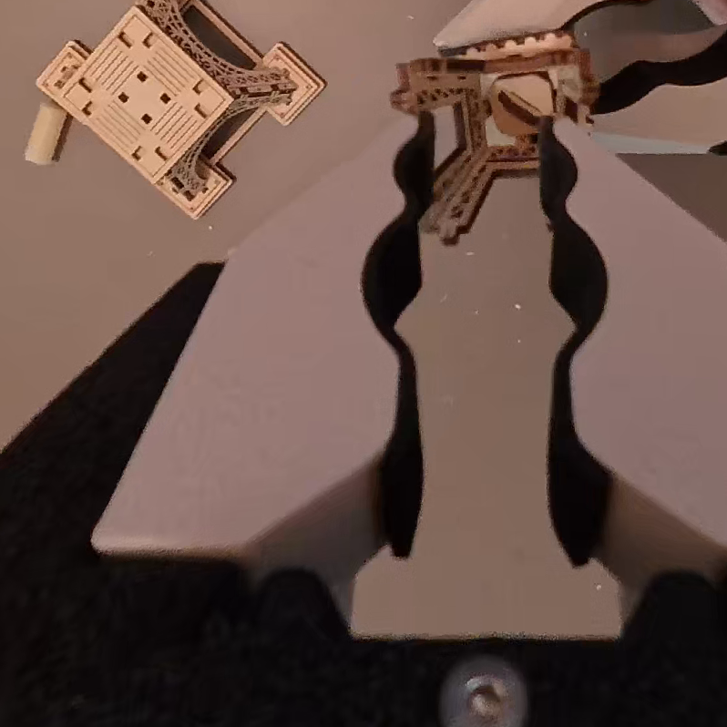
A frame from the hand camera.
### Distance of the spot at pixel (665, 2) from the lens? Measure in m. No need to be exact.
About 0.26 m.

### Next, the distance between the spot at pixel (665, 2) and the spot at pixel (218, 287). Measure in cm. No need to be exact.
About 25 cm.

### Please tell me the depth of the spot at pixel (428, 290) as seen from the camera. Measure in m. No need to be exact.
About 0.34 m.

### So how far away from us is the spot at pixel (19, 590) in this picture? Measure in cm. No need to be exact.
About 7 cm.

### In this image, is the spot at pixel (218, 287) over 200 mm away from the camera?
No.

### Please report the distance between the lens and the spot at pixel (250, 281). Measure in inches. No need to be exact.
About 4 in.

